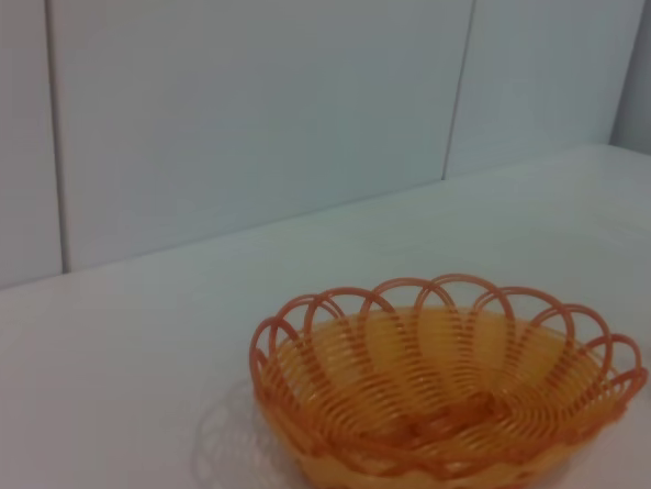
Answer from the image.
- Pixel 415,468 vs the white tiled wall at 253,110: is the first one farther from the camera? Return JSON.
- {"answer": false}
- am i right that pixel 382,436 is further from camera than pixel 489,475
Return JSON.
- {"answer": true}
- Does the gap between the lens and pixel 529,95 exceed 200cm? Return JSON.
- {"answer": false}
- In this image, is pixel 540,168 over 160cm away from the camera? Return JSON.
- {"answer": false}
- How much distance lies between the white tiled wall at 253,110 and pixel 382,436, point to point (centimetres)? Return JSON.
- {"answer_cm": 26.3}
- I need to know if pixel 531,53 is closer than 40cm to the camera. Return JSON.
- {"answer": false}
